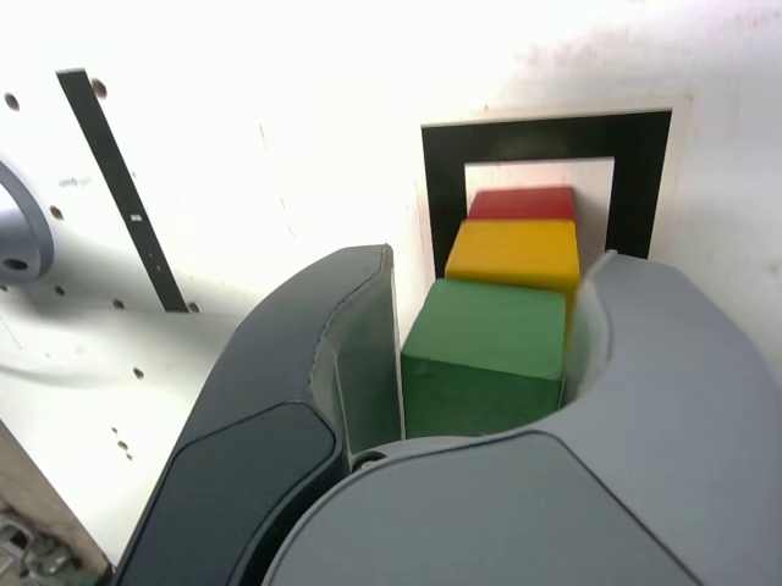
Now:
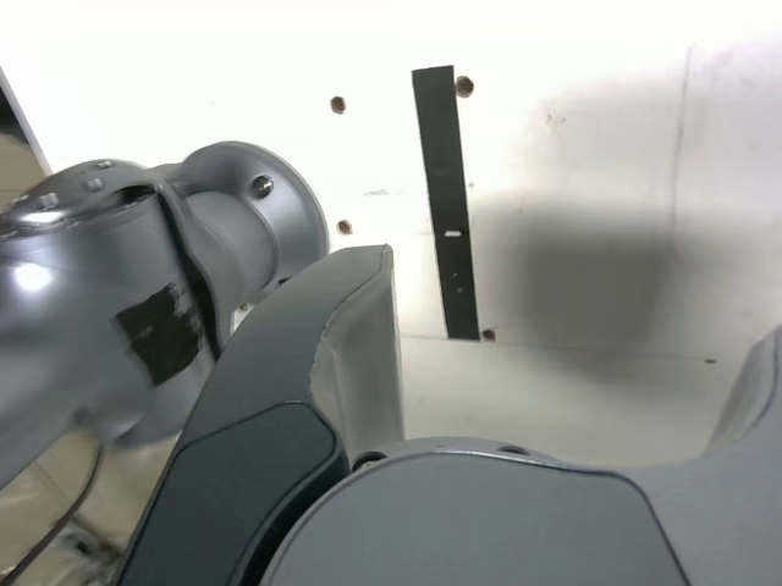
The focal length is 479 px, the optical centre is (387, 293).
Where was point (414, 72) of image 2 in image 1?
[58, 74]
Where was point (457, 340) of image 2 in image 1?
[173, 312]
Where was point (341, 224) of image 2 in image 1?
[52, 209]
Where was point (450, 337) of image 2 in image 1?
[167, 311]
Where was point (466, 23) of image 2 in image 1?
[80, 32]
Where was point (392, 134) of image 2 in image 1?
[62, 129]
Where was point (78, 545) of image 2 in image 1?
[15, 536]
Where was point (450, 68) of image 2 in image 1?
[83, 71]
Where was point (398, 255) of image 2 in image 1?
[104, 238]
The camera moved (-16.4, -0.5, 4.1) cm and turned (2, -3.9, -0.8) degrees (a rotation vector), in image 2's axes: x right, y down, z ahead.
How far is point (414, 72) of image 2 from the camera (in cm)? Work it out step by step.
Same point in image 1: (58, 74)
Lens distortion: small
Corrected for the turn = (58, 74) rotated by (-2, 3.9, 0.8) degrees = (111, 98)
Parallax in x = 111 - 414 = -303 px
Pixels from centre = 111 - 387 = -276 px
Depth = (focal length * move right - pixels from centre * move ahead) / parallax = (479 * (-16.4) - (-276) * 4.1) / (-303) = (-7855.6 - (-1131.6)) / (-303) = -6724 / (-303) = 22.2 cm
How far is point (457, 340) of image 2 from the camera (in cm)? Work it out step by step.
Same point in image 1: (173, 312)
Lens distortion: small
Corrected for the turn = (173, 312) rotated by (-2, 3.9, 0.8) degrees = (210, 325)
Parallax in x = 210 - 457 = -247 px
Pixels from centre = 210 - 387 = -177 px
Depth = (focal length * move right - pixels from centre * move ahead) / parallax = (479 * (-16.4) - (-177) * 4.1) / (-247) = (-7855.6 - (-725.7)) / (-247) = -7129.9 / (-247) = 28.9 cm
